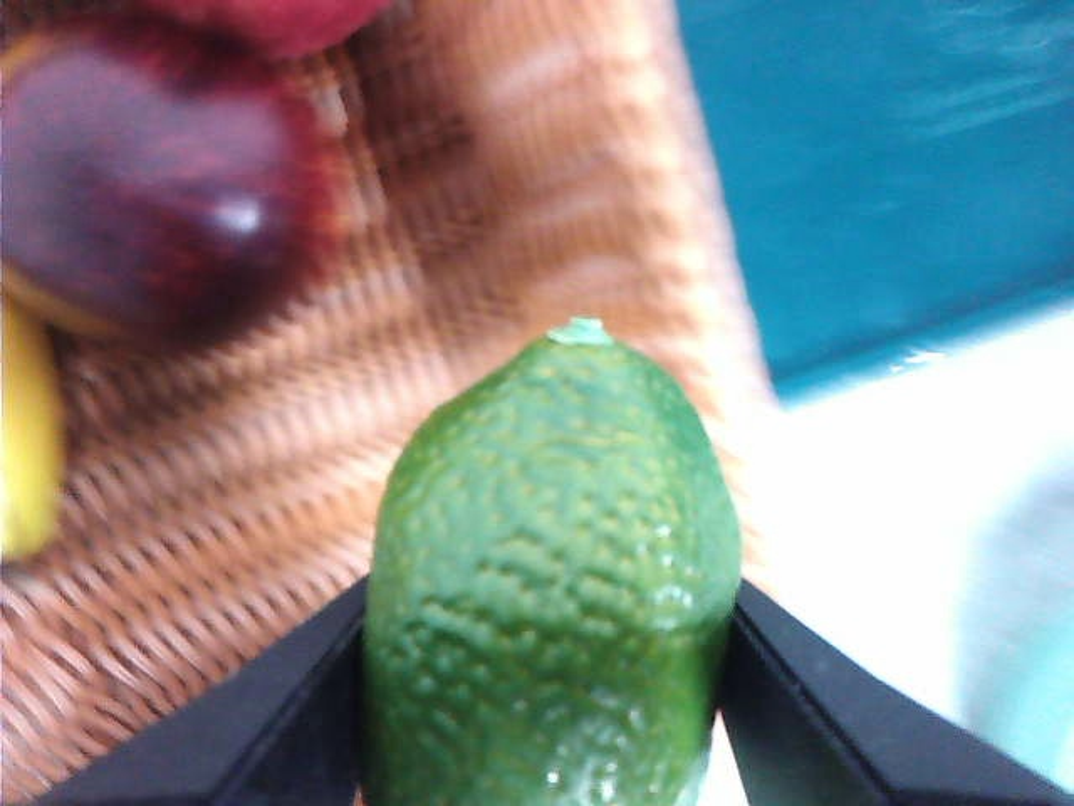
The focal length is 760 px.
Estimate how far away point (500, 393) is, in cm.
9.6
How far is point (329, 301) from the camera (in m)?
0.196
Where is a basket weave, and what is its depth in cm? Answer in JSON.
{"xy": [504, 219], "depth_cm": 18.9}
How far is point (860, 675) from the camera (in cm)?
8.6
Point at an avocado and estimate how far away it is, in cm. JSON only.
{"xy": [554, 571], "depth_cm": 8.1}
